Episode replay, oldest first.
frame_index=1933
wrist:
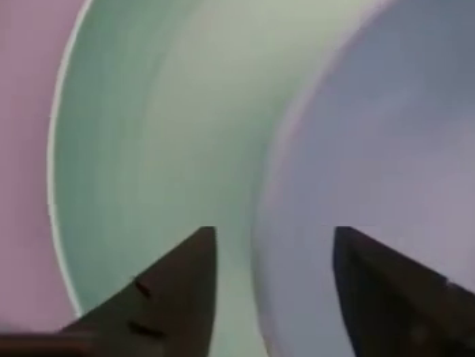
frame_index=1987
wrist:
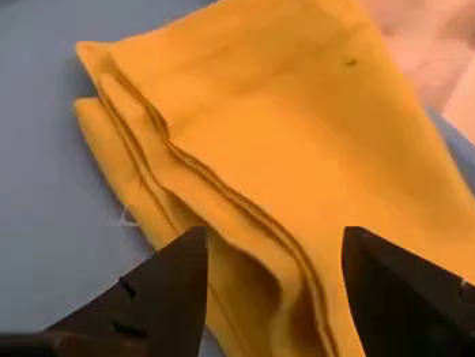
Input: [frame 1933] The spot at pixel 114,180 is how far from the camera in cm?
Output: 15.8 cm.
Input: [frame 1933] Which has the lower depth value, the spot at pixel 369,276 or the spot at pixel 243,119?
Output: The spot at pixel 369,276.
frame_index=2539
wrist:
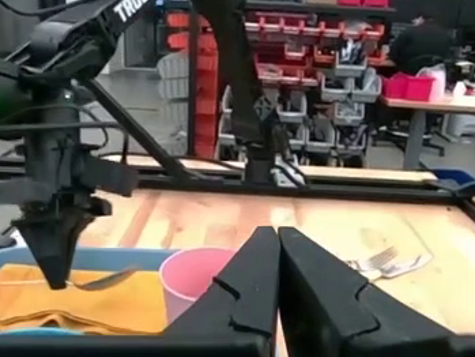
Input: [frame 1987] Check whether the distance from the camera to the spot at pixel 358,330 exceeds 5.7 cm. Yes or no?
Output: Yes.
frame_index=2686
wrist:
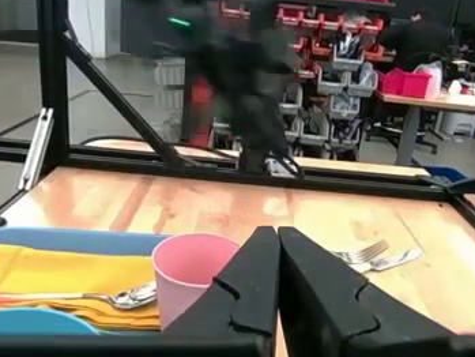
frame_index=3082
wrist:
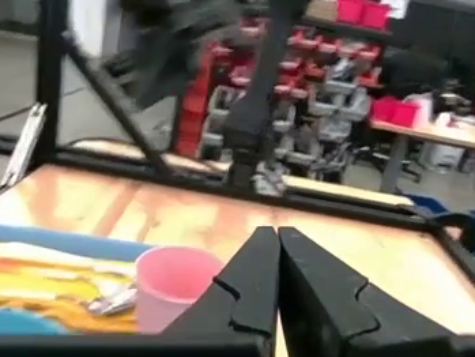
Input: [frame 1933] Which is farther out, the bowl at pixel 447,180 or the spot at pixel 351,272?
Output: The bowl at pixel 447,180.
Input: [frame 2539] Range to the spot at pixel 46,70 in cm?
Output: 40.5 cm.
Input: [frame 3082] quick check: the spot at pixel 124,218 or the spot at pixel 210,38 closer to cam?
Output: The spot at pixel 210,38.
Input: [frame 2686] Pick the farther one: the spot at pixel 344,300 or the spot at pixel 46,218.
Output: The spot at pixel 46,218.
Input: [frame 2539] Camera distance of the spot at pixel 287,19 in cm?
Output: 216.0 cm.
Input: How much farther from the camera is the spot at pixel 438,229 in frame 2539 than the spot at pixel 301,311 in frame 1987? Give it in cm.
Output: 56.1 cm.
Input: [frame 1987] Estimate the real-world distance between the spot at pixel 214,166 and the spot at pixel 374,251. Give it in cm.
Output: 6.8 cm.
